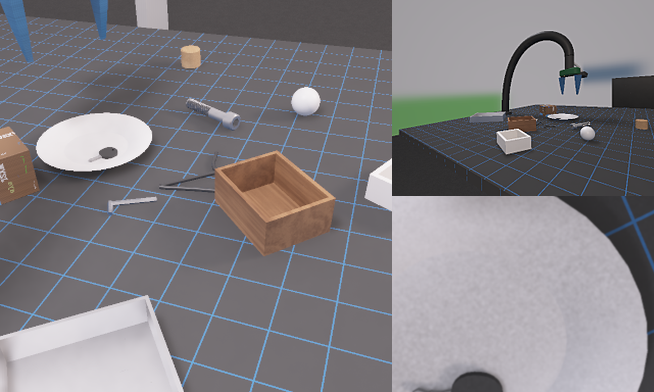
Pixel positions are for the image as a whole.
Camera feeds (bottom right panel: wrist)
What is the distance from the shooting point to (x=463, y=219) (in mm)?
215

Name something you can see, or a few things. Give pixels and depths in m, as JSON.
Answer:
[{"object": "plate", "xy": [457, 312], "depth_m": 0.238}]

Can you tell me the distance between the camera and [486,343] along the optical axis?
244 mm

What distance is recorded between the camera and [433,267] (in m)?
0.230

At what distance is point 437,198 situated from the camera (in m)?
0.209

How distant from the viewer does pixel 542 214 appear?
211 mm
